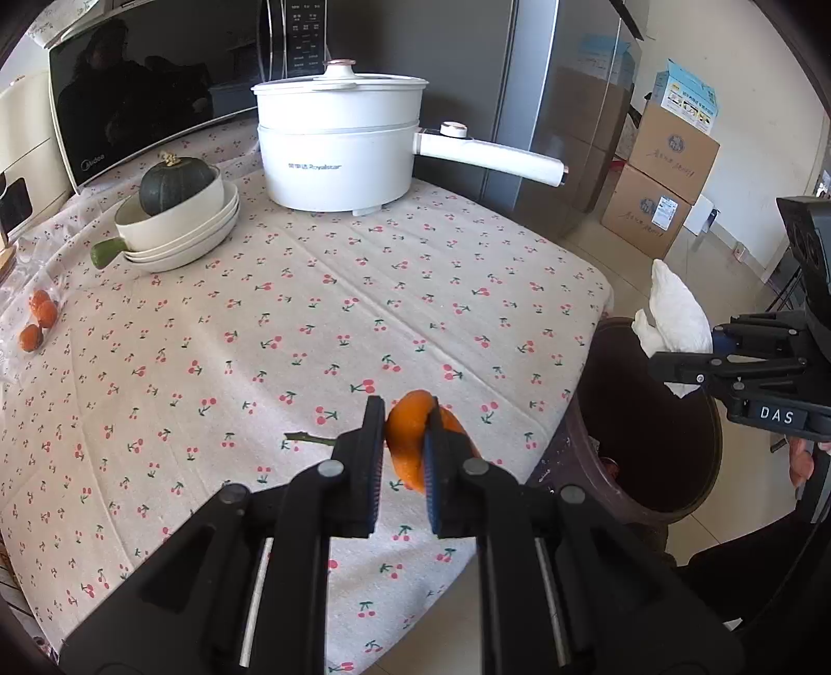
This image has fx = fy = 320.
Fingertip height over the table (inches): 3
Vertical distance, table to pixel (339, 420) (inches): 0
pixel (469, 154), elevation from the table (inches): 3
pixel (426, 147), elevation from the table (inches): 3
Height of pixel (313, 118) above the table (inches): 5
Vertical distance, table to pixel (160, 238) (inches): 2
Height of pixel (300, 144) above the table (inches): 4
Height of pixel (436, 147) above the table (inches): 3
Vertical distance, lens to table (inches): 8
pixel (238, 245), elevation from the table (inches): 0
